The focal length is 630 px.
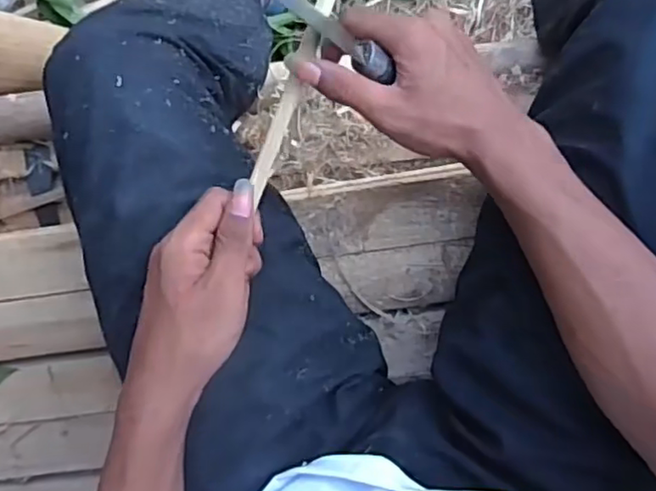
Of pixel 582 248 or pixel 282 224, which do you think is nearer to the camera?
pixel 582 248

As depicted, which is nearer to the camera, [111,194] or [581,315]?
[581,315]

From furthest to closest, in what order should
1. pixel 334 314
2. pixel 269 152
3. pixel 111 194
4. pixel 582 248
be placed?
pixel 334 314
pixel 111 194
pixel 269 152
pixel 582 248

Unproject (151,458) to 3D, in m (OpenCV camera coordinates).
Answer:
(-0.094, 0.113, 0.360)

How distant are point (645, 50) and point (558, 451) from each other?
0.841 ft

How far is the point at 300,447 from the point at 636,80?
31.1 centimetres

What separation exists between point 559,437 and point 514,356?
57 mm

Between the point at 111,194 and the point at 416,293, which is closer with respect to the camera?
the point at 111,194

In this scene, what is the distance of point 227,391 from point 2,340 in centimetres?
24.7

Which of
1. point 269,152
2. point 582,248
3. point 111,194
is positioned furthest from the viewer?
point 111,194

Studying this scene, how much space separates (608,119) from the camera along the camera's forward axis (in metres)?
0.364

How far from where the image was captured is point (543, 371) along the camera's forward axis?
1.318 ft

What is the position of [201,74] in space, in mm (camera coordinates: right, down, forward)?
(-93, -129, 469)

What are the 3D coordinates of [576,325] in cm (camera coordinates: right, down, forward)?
(14.0, 4.4, 34.5)

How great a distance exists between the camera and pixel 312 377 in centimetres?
43.5

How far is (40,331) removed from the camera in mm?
551

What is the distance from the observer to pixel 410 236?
0.478 m

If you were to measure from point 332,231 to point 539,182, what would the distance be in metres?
0.182

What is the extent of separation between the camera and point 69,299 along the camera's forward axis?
21.24 inches

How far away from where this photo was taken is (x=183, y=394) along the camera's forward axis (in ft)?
1.188

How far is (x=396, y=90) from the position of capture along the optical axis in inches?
13.79

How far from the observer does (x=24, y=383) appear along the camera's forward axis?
1.890ft

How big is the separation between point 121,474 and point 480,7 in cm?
96.8
